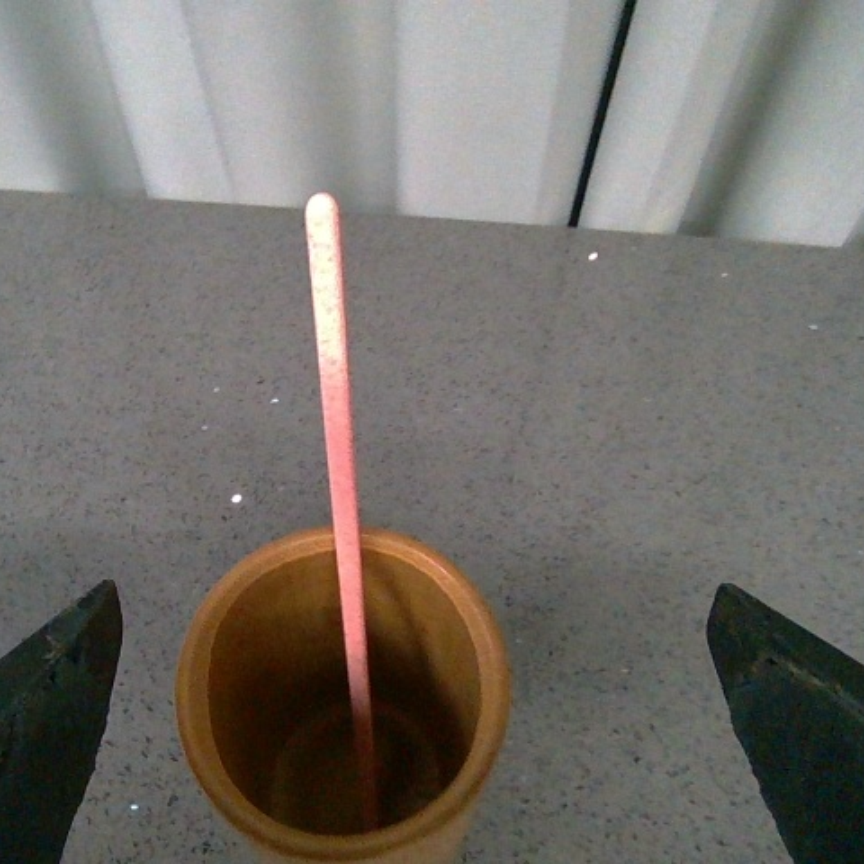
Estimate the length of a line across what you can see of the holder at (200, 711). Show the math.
Real size ≈ 7.9 cm
Opposite edges: (175, 695), (510, 695)
Size in the image = 510 − 175 = 335 px
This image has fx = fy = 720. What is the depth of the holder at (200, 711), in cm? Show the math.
Depth = focal length × real size / size in the image = 720 × 7.9 / 335 = 17.0 cm
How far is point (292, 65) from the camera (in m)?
0.456
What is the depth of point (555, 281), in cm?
45.7
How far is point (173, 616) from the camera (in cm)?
32.2
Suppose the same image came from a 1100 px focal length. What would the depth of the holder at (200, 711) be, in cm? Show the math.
Depth = focal length × real size / size in the image = 1100 × 7.9 / 335 = 25.9 cm
